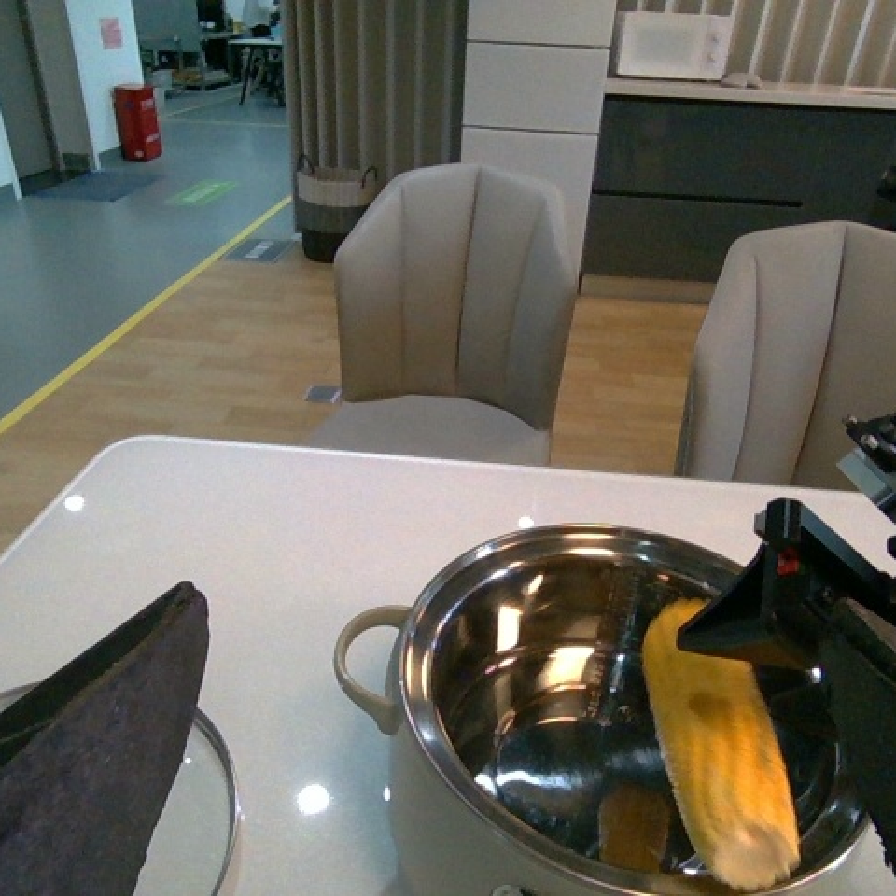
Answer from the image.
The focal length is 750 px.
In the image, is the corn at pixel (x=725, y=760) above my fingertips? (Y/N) N.
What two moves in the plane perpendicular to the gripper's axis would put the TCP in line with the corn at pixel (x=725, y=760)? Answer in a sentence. Shift 10.9 centimetres right and 19.3 centimetres down.
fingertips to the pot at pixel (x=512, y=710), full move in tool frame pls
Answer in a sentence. Go 3.4 centimetres right, 29.1 centimetres down and 24.0 centimetres forward.
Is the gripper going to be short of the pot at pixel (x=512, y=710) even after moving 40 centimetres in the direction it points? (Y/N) N
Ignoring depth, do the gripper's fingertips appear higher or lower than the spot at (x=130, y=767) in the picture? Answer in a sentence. In the picture, the gripper's fingertips appear higher than the spot at (x=130, y=767).
